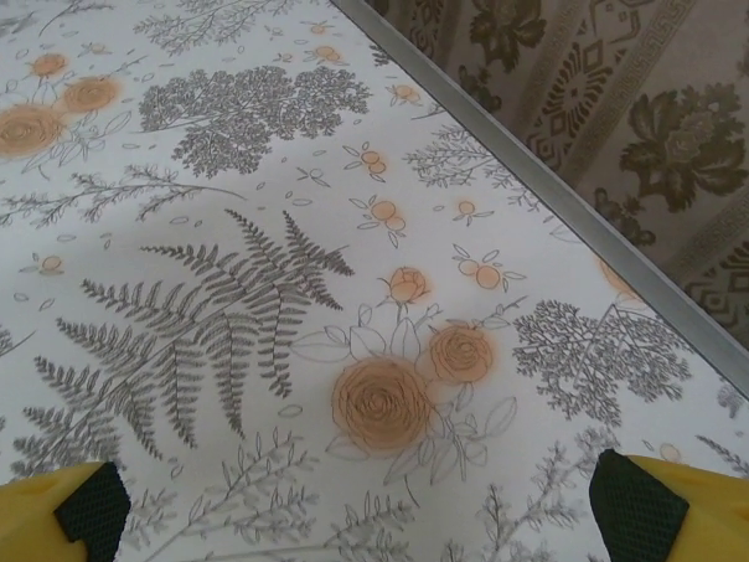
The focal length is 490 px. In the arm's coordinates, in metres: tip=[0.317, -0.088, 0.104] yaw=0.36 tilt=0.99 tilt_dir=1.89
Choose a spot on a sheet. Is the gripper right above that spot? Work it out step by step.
Sheet: at (254, 282)
Where the gripper would land: (347, 533)
Error right in the image ≈ -0.040 m
Error up in the image ≈ 0.103 m
Image right, in the arm's axes = (cos(yaw), sin(yaw)) = (cos(0.36), sin(0.36)) = (0.936, 0.352)
Image up, in the arm's axes = (-sin(yaw), cos(yaw)) = (-0.352, 0.936)
Move = error right × image right + error up × image up = -0.040 × (0.936, 0.352) + 0.103 × (-0.352, 0.936) = (-0.074, 0.082) m
New position = tip + move = (0.317, -0.088) + (-0.074, 0.082) = (0.243, -0.006) m
Length of the move = √((-0.074)² + 0.082²) = 0.110 m
Lined up (within 0.02 m)? 0.110 ≥ 0.02, so no
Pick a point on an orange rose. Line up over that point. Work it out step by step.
Orange rose: at (383, 408)
Where the gripper would land: (347, 533)
Error right in the image ≈ 0.015 m
Error up in the image ≈ 0.045 m
Image right, in the arm's axes = (cos(yaw), sin(yaw)) = (cos(0.36), sin(0.36)) = (0.936, 0.352)
Image up, in the arm's axes = (-sin(yaw), cos(yaw)) = (-0.352, 0.936)
Move = error right × image right + error up × image up = 0.015 × (0.936, 0.352) + 0.045 × (-0.352, 0.936) = (-0.002, 0.047) m
New position = tip + move = (0.317, -0.088) + (-0.002, 0.047) = (0.315, -0.041) m
Length of the move = √((-0.002)² + 0.047²) = 0.047 m
Lined up before the move (within 0.02 m)? 0.047 ≥ 0.02, so no
